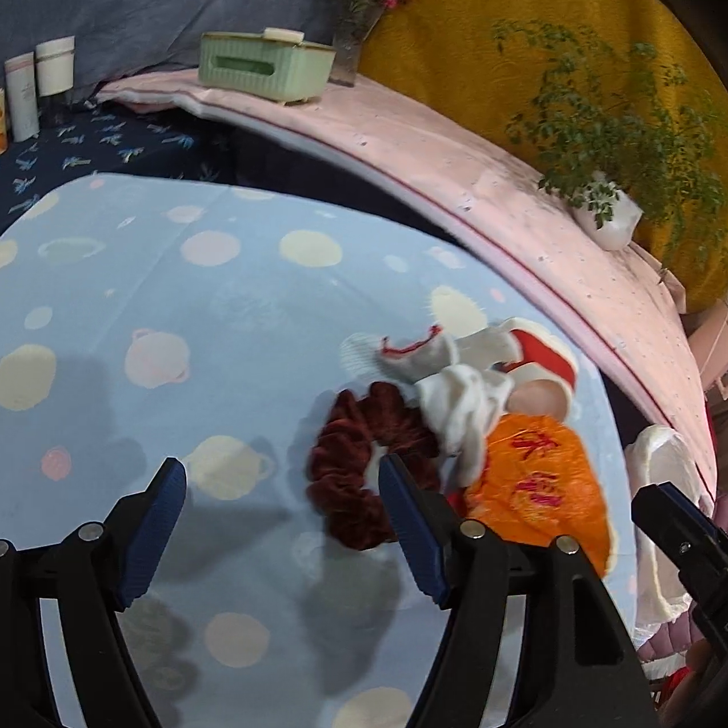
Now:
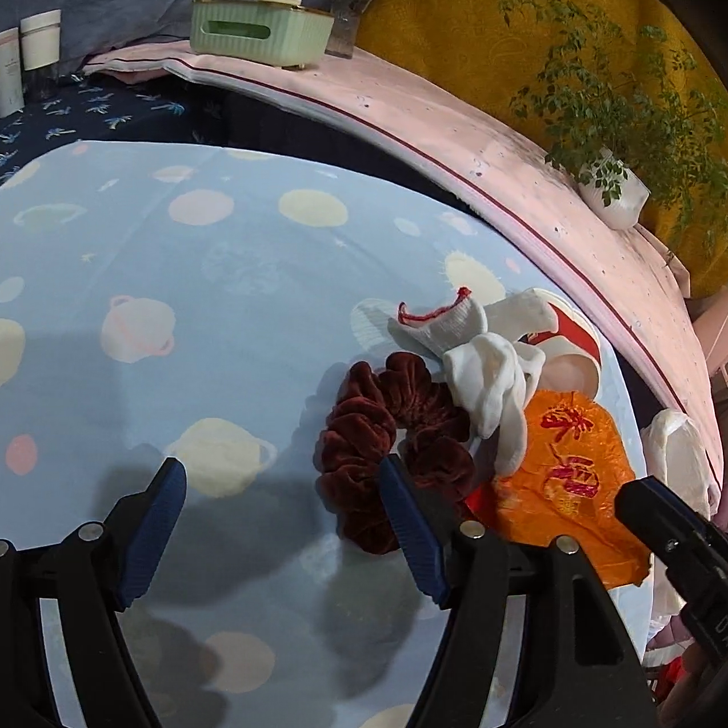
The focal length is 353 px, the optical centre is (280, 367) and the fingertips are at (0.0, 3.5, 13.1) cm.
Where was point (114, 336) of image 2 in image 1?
[136, 364]
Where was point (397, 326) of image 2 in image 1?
[381, 357]
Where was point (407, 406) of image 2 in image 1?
[384, 427]
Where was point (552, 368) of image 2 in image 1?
[526, 392]
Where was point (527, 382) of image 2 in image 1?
[491, 407]
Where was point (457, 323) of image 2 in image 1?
[430, 356]
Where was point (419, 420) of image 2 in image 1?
[395, 439]
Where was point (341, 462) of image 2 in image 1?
[324, 472]
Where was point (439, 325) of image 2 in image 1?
[416, 357]
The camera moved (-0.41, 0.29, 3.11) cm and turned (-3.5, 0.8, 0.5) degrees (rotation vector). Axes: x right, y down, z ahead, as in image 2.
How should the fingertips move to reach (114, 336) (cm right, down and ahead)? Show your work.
Same point in image 1: (136, 364)
Lens distortion: too large to triangulate
Depth by eye ≈ 16.4 cm
Right of the camera ≈ -8.4 cm
Down from the camera ≈ -1.6 cm
Offset = (right, down, depth) − fingertips = (-8.4, -1.6, 16.4) − (0.0, 3.5, 13.1) = (-8.4, -5.1, 3.3) cm
If I closed now, would that point be between the fingertips? no
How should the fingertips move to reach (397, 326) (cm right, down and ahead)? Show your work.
Same point in image 1: (381, 357)
Lens distortion: too large to triangulate
Depth by eye ≈ 19.4 cm
Right of the camera ≈ 6.7 cm
Down from the camera ≈ -2.3 cm
Offset = (right, down, depth) − fingertips = (6.7, -2.3, 19.4) − (0.0, 3.5, 13.1) = (6.7, -5.8, 6.3) cm
If I closed now, would that point be between the fingertips? no
